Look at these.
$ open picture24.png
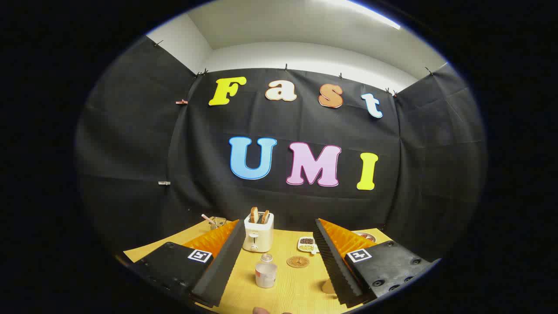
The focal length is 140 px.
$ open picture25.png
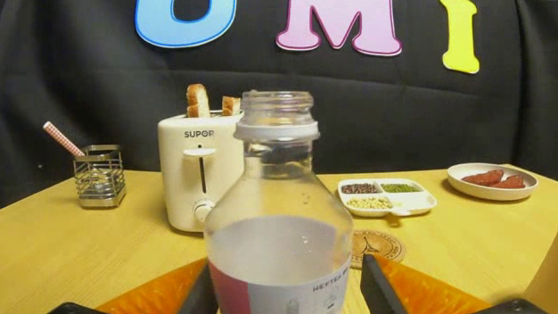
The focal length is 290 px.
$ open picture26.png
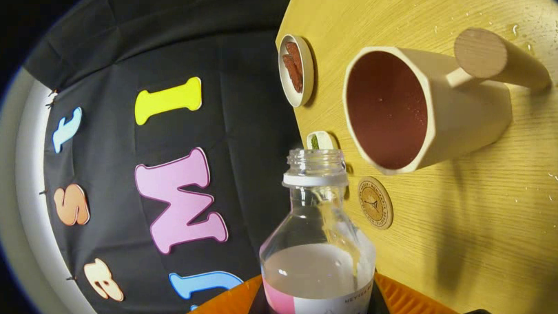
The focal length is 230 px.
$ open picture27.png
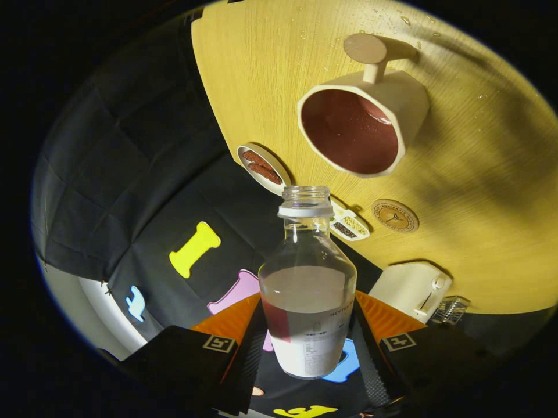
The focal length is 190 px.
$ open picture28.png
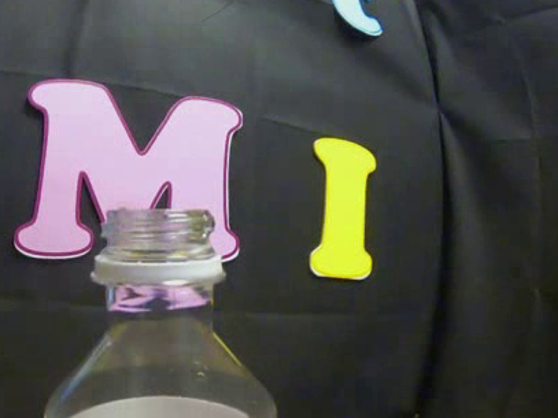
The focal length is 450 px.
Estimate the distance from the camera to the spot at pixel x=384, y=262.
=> 89.3 cm
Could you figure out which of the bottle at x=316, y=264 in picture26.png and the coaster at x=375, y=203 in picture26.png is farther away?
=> The coaster
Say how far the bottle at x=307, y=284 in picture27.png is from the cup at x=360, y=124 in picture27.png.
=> 15.7 cm
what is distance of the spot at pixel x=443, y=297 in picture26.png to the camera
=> 17.6 cm
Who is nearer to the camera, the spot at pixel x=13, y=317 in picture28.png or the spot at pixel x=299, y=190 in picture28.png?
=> The spot at pixel x=13, y=317 in picture28.png
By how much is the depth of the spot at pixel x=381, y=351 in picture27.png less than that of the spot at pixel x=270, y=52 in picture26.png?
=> 77.1 cm
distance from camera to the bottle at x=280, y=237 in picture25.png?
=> 10.2 cm
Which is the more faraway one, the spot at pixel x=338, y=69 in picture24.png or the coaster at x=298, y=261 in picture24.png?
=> The spot at pixel x=338, y=69 in picture24.png
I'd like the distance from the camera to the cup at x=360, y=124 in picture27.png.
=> 14.7 cm
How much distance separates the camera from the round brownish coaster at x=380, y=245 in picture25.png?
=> 29.7 cm
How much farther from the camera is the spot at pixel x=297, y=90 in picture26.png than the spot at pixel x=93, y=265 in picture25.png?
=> 31.7 cm
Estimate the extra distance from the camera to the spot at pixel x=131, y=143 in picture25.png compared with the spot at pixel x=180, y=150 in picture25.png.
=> 32.3 cm
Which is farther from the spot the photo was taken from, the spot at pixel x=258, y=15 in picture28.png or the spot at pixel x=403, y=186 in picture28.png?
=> The spot at pixel x=403, y=186 in picture28.png
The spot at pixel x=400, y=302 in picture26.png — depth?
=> 7.8 cm
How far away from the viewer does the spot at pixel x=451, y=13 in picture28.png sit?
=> 116.3 cm
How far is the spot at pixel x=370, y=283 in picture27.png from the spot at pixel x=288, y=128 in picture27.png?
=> 62.2 cm
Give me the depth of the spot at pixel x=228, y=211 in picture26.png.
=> 68.2 cm
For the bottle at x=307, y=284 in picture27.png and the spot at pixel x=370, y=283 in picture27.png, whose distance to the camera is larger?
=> The spot at pixel x=370, y=283 in picture27.png
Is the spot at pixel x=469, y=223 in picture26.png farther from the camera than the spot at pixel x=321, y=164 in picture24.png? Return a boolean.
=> False
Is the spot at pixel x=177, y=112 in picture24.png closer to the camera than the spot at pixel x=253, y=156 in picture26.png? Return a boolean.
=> False
